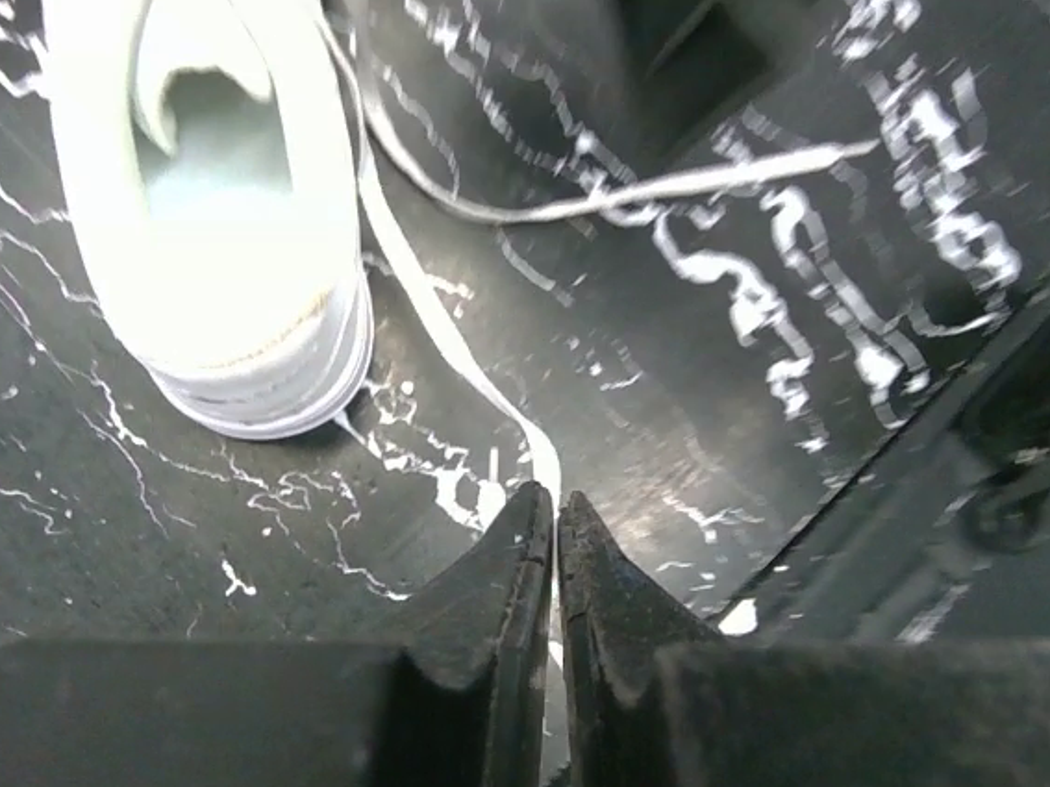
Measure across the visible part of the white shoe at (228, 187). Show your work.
Physical size ≈ 7.5 cm
Edges: (69, 206), (354, 173)
Apparent size = √((354 - 69)² + (206 - 173)²) = 287 px
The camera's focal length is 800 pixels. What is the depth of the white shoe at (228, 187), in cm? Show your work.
Distance = focal length · physical size / apparent size = 800 · 7.5 / 287 = 20.9 cm
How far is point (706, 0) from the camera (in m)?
0.190
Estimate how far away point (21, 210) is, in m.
0.281
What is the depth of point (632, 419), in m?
0.318
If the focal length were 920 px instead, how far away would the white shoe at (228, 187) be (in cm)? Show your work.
Distance = focal length · physical size / apparent size = 920 · 7.5 / 287 = 24.0 cm
